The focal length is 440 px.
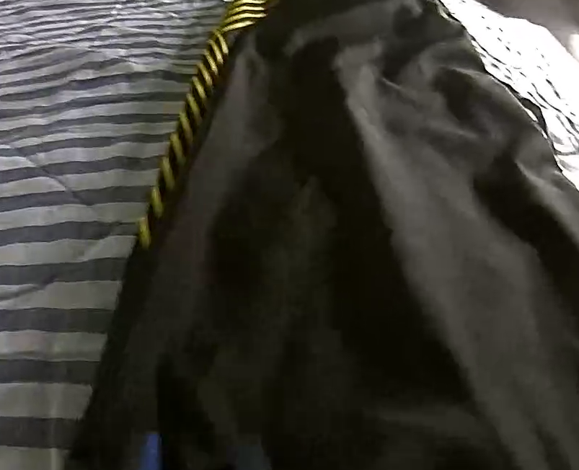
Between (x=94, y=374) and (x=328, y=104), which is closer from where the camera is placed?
(x=94, y=374)

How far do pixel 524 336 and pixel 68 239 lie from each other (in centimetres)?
20.2

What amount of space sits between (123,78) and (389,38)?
203 millimetres

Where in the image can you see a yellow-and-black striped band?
(192, 108)

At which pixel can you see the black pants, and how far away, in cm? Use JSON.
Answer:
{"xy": [371, 267], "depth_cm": 16.6}

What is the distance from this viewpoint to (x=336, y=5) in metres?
0.323

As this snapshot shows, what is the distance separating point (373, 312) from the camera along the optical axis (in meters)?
0.156

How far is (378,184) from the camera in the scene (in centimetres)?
19.1

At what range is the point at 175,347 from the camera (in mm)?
139

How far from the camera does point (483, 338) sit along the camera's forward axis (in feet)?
0.503

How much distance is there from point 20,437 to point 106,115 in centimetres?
20.8

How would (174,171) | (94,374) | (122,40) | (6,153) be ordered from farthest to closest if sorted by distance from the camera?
(122,40) > (6,153) > (174,171) > (94,374)

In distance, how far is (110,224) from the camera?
0.635ft

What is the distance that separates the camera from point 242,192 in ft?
0.615

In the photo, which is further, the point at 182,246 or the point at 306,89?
the point at 306,89

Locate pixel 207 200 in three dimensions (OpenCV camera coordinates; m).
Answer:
(-0.032, -0.014, 0.175)

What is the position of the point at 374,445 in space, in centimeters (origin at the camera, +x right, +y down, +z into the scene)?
(3.0, 6.5, 12.8)

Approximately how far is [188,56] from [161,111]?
8.0 cm

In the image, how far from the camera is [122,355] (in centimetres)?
13.1
